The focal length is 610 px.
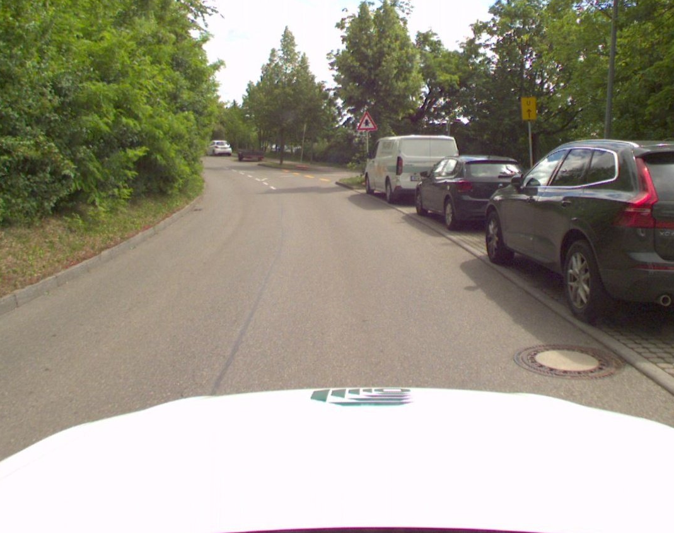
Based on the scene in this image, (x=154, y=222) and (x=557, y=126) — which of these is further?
(x=557, y=126)

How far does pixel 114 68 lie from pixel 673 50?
9678 millimetres

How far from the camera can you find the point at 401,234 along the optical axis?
37.7 feet

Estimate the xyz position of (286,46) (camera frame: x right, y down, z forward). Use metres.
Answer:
(-3.49, -15.20, 41.32)

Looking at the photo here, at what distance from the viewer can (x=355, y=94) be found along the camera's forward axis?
23.6 metres

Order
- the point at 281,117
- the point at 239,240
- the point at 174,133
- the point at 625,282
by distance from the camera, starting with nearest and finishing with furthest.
the point at 625,282 → the point at 239,240 → the point at 174,133 → the point at 281,117

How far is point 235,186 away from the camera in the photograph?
2689 centimetres

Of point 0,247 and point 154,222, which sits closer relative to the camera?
point 0,247

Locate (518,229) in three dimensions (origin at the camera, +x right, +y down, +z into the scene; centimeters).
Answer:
(218, -44, 727)

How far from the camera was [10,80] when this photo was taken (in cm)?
783

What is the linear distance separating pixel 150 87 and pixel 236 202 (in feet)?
28.3

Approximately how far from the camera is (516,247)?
7394mm

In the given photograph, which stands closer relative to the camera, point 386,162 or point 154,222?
point 154,222

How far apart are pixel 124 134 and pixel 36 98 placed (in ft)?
15.9

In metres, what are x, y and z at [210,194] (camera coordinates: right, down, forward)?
(-4.63, -2.66, 22.70)

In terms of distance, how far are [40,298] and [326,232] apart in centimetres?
602

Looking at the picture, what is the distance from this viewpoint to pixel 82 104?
9.33m

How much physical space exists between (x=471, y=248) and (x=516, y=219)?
2348 mm

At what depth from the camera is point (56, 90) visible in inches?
344

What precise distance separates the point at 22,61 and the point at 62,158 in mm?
1875

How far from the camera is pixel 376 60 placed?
24079mm

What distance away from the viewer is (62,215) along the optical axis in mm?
10329

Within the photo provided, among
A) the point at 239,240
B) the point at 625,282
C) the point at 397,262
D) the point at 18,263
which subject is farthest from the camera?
the point at 239,240
